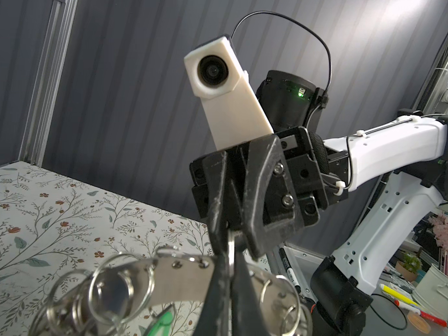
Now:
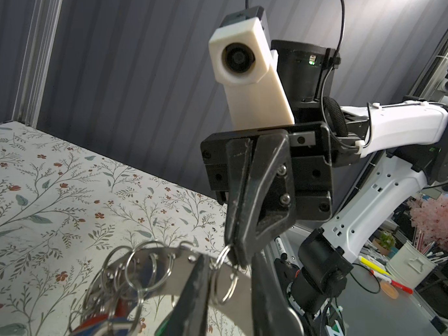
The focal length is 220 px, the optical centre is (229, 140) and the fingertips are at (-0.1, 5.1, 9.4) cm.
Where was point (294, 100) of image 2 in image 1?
[280, 126]
